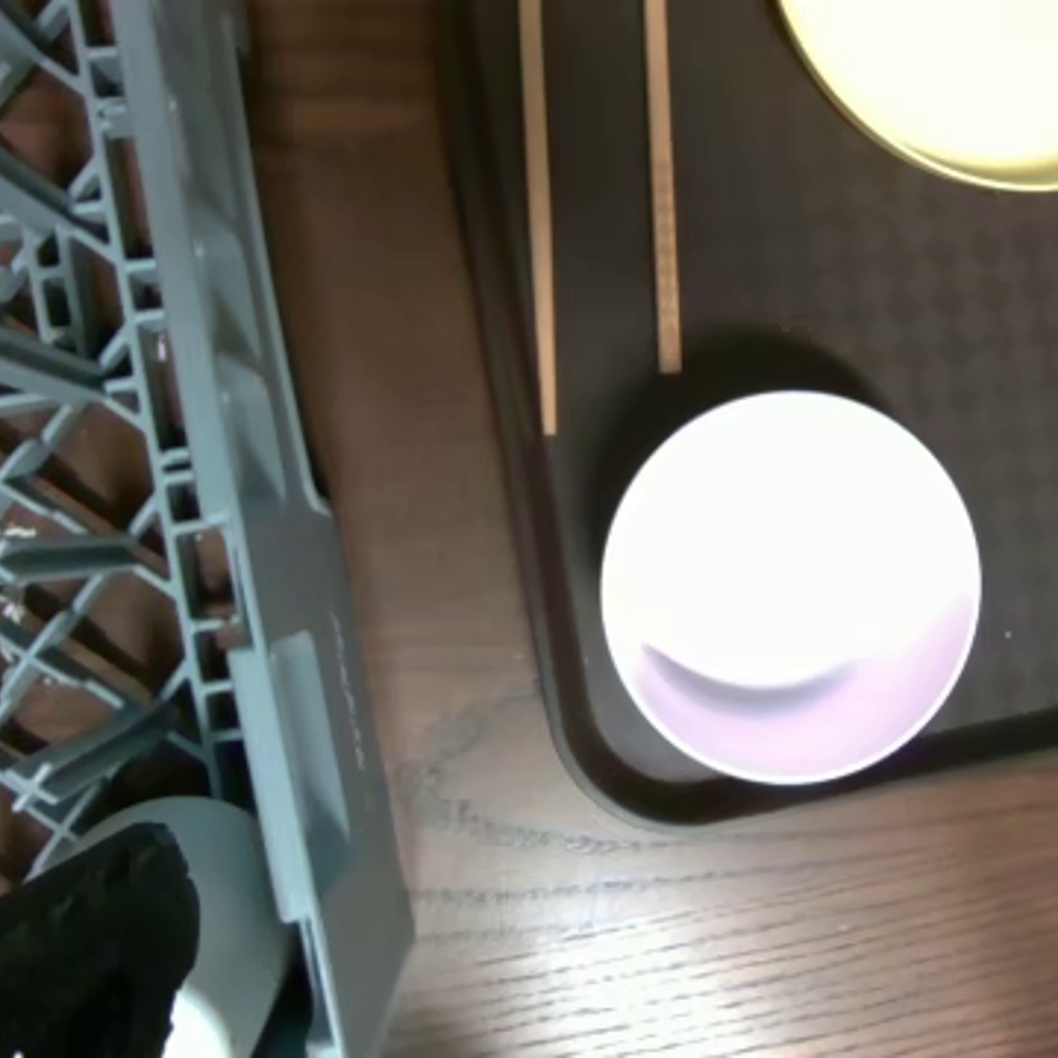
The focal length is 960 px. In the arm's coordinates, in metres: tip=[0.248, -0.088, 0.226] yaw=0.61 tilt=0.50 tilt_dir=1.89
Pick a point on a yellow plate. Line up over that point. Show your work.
Yellow plate: pixel (1024, 92)
Spot straight below the gripper: (519, 644)
Offset right in the image ≈ 0.181 m
Offset up in the image ≈ 0.203 m
Image right, in the arm's axes = (cos(yaw), sin(yaw)) = (cos(0.61), sin(0.61)) = (0.820, 0.573)
Image up, in the arm's axes = (-sin(yaw), cos(yaw)) = (-0.573, 0.820)
Move = offset right × image right + offset up × image up = 0.181 × (0.820, 0.573) + 0.203 × (-0.573, 0.820) = (0.032, 0.270) m
New position = tip + move = (0.248, -0.088) + (0.032, 0.270) = (0.280, 0.182) m
Distance to move = √(0.032² + 0.270²) = 0.272 m
Lined up before the move (within 0.02 m)? 0.272 ≥ 0.02, so no
